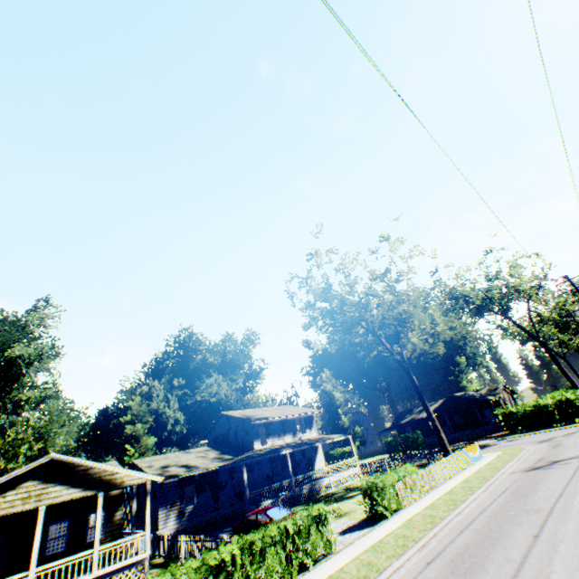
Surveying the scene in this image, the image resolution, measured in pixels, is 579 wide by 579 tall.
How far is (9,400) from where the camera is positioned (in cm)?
3697

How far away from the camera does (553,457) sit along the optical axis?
19.7 m

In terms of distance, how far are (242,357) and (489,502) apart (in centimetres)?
4401

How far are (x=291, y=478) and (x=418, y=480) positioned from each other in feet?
40.8

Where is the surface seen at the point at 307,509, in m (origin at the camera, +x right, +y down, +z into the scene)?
(0.82, 10.23, 13.45)

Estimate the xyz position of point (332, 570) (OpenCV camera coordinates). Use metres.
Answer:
(1.58, 10.32, 10.63)

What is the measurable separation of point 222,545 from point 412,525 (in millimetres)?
8594

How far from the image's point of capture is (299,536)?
11.8 meters

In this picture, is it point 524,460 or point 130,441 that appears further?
point 130,441

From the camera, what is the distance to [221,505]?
26344mm

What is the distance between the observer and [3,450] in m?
61.2

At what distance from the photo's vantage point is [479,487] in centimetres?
1659

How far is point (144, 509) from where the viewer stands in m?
25.4

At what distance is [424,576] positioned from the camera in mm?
8859

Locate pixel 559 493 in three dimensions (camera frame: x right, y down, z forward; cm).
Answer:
(1197, 905, 1284)

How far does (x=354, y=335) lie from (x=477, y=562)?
28444 mm

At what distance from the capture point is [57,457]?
15.2 meters

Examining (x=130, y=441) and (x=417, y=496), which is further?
(x=130, y=441)

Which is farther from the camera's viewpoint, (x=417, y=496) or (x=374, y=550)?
(x=417, y=496)

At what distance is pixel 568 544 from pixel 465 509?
6035mm

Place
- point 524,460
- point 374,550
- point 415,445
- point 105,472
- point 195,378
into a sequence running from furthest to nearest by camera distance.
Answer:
1. point 195,378
2. point 415,445
3. point 524,460
4. point 105,472
5. point 374,550

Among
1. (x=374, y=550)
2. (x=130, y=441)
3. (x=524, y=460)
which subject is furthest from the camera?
(x=130, y=441)

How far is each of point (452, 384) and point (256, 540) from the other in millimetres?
74133
